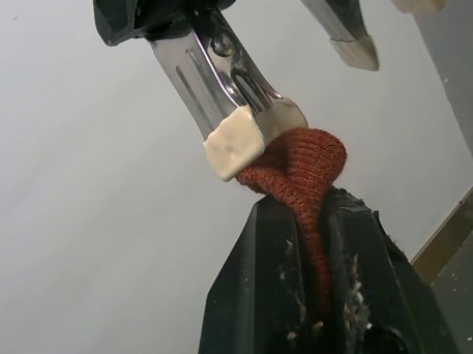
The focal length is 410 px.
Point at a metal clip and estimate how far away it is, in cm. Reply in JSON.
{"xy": [241, 114], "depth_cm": 9.5}
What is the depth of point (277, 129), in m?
0.102
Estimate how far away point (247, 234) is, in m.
0.075
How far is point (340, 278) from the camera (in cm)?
6.7
